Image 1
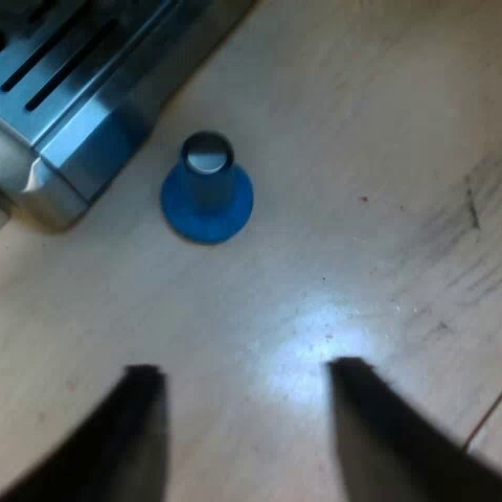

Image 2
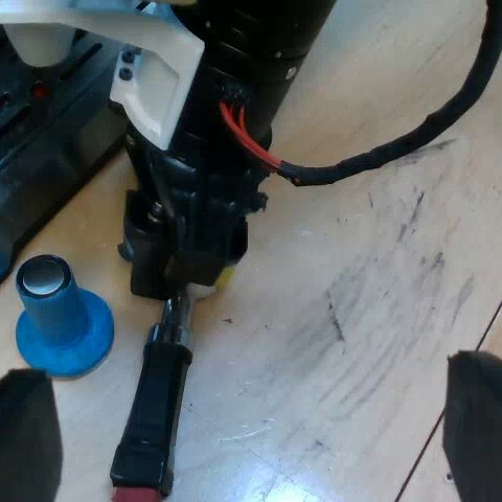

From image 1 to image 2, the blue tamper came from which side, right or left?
Right

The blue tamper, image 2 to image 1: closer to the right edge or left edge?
Right edge

